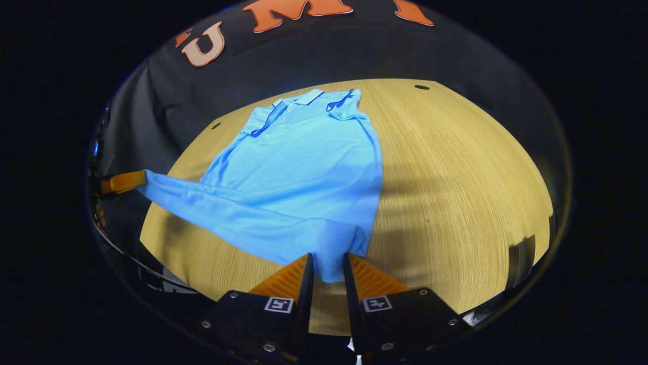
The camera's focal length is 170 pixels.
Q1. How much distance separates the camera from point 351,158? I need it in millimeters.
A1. about 218 mm

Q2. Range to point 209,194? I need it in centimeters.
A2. about 22.1 cm

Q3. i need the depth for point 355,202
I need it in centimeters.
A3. about 17.7 cm

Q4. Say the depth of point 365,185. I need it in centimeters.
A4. about 18.7 cm

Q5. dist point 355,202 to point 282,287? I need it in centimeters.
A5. about 12.4 cm

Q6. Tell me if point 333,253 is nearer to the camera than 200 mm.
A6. yep

